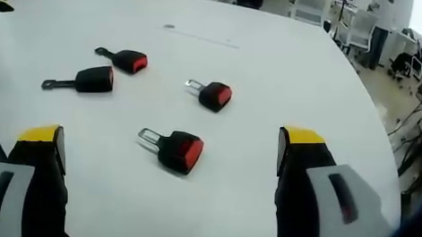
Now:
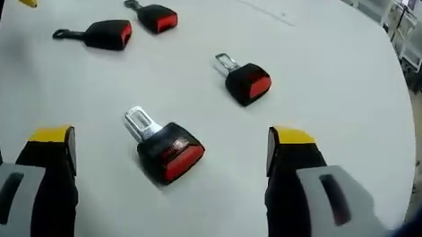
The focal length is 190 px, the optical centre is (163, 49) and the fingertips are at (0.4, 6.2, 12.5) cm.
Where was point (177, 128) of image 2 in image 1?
[181, 133]
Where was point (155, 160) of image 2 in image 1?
[175, 155]
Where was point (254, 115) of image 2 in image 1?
[226, 116]
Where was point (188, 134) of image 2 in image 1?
[190, 135]
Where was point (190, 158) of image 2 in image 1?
[197, 151]
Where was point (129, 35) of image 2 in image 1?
[112, 78]
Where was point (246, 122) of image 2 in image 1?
[222, 122]
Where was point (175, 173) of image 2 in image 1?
[190, 163]
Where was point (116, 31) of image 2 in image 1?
[104, 76]
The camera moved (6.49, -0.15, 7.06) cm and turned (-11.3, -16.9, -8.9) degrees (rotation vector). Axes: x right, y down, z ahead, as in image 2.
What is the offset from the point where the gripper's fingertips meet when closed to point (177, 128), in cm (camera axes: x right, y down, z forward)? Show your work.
Match in image 1: (181, 133)
Lens distortion: small
With the camera's turn undone = (181, 133) rotated by (11.3, 16.9, 8.9) degrees = (227, 101)
Disparity in x = 227 - 177 = 50 px
Pixels from centre = 227 - 163 = 64 px
Depth = (focal length × move right - pixels from centre × move ahead) / disparity = (190 × 6.49 - 64 × 7.06) / 50 = (1233.1 - 451.84) / 50 = 781.26 / 50 = 15.6 cm
Right of the camera ≈ 1.2 cm
Down from the camera ≈ 7.0 cm
Offset = (right, down, depth) - fingertips = (1.2, 7.0, 15.6) - (0.4, 6.2, 12.5) = (0.8, 0.8, 3.1) cm
Between the fingers? no
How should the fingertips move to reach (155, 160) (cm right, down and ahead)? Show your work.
Match in image 1: (175, 155)
Lens distortion: large, but it mostly cancels out here
With the camera's turn undone = (175, 155) rotated by (11.3, 16.9, 8.9) degrees = (217, 119)
Disparity in x = 217 - 155 = 62 px
Pixels from centre = 217 - 163 = 54 px
Depth = (focal length × move right - pixels from centre × move ahead) / disparity = (190 × 6.49 - 54 × 7.06) / 62 = (1233.1 - 381.24) / 62 = 851.86 / 62 = 13.7 cm
Right of the camera ≈ -0.6 cm
Down from the camera ≈ 9.2 cm
Offset = (right, down, depth) - fingertips = (-0.6, 9.2, 13.7) - (0.4, 6.2, 12.5) = (-1.0, 3.0, 1.2) cm
Between the fingers? no
